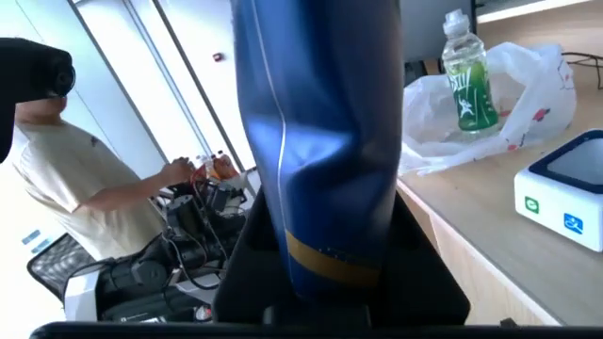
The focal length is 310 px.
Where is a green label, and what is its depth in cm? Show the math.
Pixel: (469, 83)
Edge pixels: (465, 67), (480, 129)
Size in pixels = √((480 − 465)² + (129 − 67)²) = 64 px
Real size ≈ 13.1 cm
Distance from the camera = focal length × real size ÷ size in pixels = 310 × 13.1 ÷ 64 = 63.5 cm
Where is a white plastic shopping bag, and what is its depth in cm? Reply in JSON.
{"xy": [526, 130], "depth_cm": 52.1}
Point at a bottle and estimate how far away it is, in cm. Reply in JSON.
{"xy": [464, 56], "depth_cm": 59.7}
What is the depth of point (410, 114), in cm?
69.8
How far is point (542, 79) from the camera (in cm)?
52.8
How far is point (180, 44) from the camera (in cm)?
341.9
